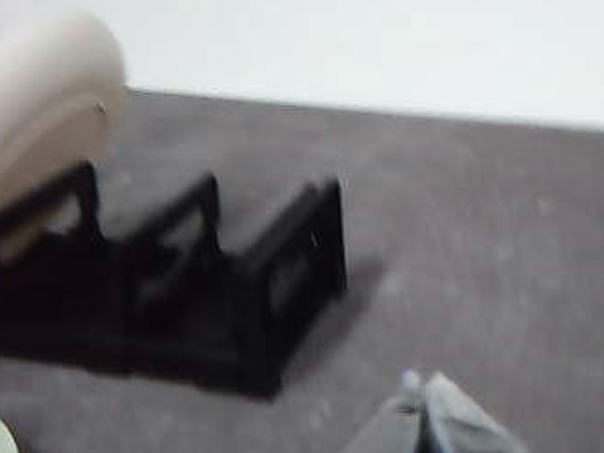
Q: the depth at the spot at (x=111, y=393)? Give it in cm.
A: 45 cm
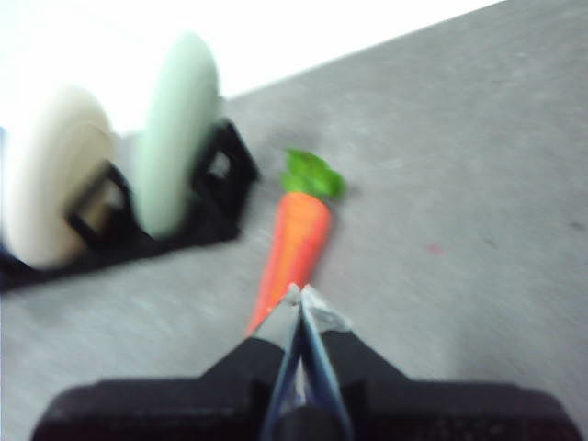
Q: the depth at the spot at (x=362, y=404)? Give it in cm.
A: 6 cm
